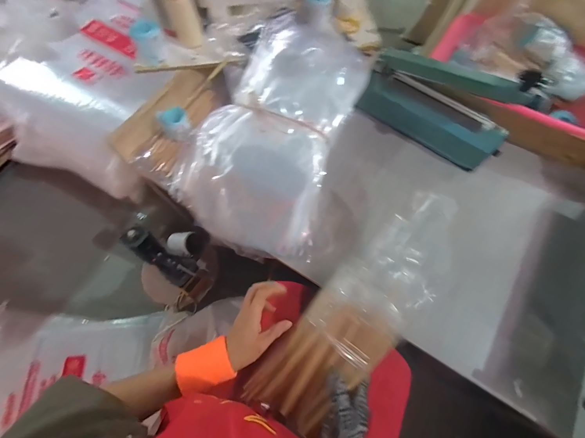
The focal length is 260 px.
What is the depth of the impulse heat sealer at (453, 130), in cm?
52.7
